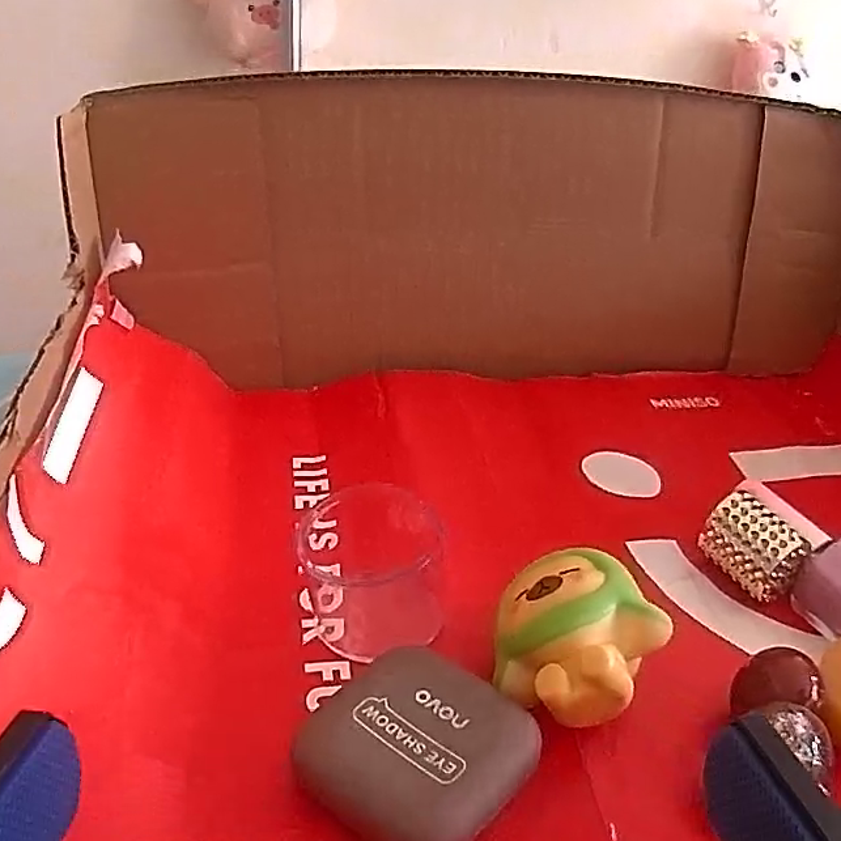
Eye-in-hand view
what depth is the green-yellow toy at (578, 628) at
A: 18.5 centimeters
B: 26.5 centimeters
A
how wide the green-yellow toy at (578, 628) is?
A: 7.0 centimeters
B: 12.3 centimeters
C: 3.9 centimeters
C
